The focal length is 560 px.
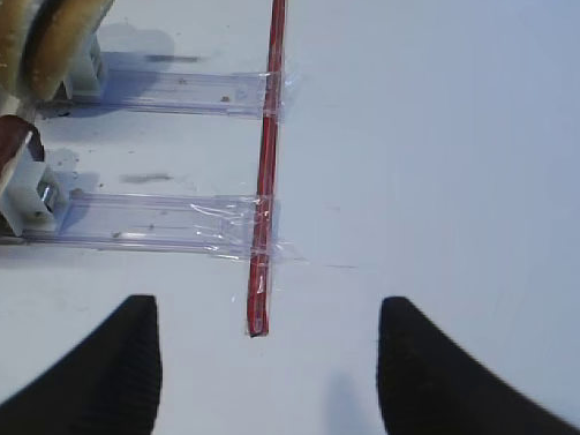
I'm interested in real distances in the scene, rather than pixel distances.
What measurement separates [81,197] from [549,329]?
0.904 feet

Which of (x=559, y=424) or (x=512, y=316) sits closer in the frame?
(x=559, y=424)

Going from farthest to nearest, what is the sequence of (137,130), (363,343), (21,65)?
(137,130) → (21,65) → (363,343)

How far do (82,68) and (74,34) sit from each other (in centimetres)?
4.7

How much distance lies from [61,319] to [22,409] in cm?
24.0

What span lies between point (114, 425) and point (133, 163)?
284 mm

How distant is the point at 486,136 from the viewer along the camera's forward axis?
38.1cm

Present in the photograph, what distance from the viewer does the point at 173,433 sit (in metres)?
0.27

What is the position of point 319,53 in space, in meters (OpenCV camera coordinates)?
(0.023, -0.124, 0.421)

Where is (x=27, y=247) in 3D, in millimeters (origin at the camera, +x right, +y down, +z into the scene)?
(-151, 17, 321)

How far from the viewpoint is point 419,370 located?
93 millimetres

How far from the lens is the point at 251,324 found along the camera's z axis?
302mm

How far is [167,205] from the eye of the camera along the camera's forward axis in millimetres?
341

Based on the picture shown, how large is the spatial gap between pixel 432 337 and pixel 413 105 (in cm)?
31.7

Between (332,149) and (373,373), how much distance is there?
14.6 cm

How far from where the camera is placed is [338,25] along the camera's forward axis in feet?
1.44

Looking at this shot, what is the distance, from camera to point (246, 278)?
317 mm

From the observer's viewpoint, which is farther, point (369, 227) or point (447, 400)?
point (369, 227)

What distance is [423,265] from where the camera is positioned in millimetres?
326

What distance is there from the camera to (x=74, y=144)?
364mm

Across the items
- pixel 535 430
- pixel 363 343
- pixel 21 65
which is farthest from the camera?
pixel 21 65

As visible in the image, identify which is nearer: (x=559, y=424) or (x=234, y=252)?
(x=559, y=424)

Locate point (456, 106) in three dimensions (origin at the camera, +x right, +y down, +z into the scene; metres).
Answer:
(0.116, -0.078, 0.395)
